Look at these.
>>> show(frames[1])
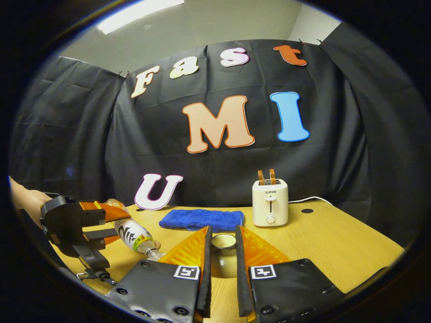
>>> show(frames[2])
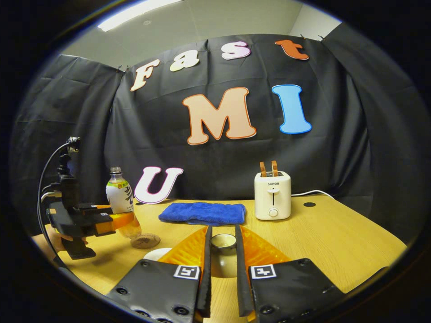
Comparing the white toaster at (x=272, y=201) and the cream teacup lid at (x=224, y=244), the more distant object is the white toaster.
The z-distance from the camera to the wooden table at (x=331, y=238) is 23.1 centimetres.
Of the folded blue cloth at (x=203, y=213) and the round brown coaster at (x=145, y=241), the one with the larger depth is the folded blue cloth.
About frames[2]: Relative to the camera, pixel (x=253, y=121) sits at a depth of 70.9 centimetres.
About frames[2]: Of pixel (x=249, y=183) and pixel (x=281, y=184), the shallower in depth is pixel (x=281, y=184).
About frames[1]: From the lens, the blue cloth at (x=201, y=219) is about 51.6 centimetres away.
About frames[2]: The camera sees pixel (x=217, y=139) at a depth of 77.3 centimetres.
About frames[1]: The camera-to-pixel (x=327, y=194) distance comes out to 56.5 centimetres.
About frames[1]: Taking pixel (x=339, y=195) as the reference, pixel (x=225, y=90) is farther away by 25.8 centimetres.
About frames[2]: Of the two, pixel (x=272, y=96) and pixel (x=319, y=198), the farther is pixel (x=272, y=96).
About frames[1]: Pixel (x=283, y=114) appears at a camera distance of 65.8 centimetres.
